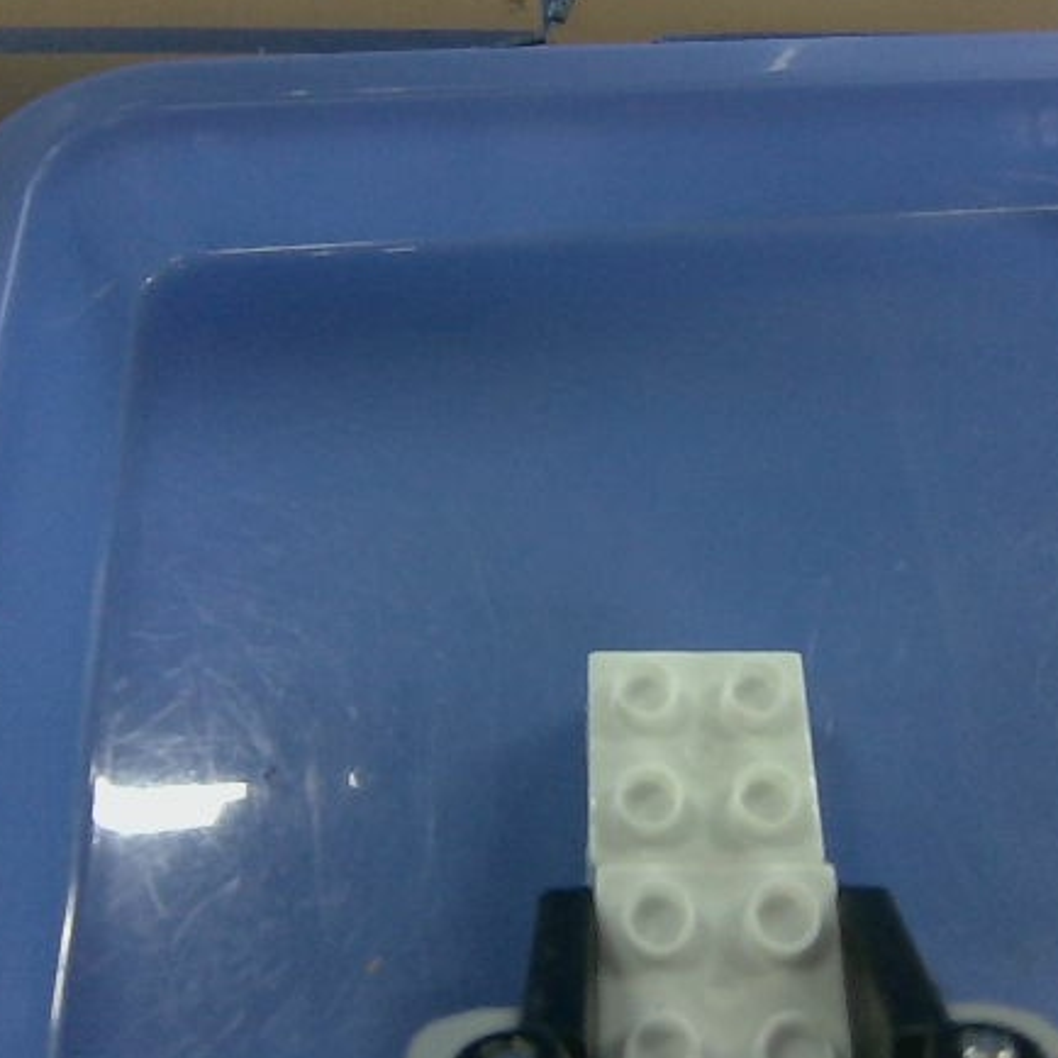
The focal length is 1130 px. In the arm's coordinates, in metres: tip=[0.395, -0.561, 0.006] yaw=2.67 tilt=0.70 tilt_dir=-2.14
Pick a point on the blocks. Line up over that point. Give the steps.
Blocks: pixel (700, 773)
Spot straight below the gripper: (717, 966)
Error right in the image ≈ -0.003 m
Error up in the image ≈ 0.022 m
Image right, in the arm's axes = (cos(yaw), sin(yaw)) = (cos(2.67), sin(2.67)) = (-0.891, 0.454)
Image up, in the arm's axes = (-sin(yaw), cos(yaw)) = (-0.454, -0.891)
Move = error right × image right + error up × image up = -0.003 × (-0.891, 0.454) + 0.022 × (-0.454, -0.891) = (-0.007, -0.021) m
Goal = tip + move = (0.395, -0.561) + (-0.007, -0.021) = (0.388, -0.582) m
Length of the move = √((-0.007)² + (-0.021)²) = 0.022 m
Already lined up (within 0.02 m)? 0.022 ≥ 0.02, so no
